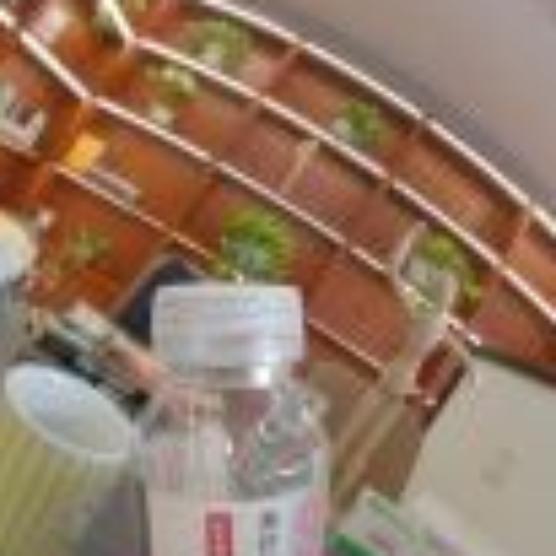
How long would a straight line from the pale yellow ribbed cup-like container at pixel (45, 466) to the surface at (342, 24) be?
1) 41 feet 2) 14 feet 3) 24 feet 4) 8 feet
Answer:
4)
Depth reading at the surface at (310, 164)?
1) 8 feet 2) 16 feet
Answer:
1)
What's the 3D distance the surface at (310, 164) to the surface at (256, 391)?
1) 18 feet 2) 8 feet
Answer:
2)
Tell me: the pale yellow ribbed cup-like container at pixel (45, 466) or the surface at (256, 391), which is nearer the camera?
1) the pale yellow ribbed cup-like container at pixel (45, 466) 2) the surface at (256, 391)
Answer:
2)
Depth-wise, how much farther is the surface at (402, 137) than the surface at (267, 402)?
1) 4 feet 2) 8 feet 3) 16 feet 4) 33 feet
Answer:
2)
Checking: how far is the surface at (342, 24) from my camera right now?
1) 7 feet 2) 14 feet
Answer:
1)
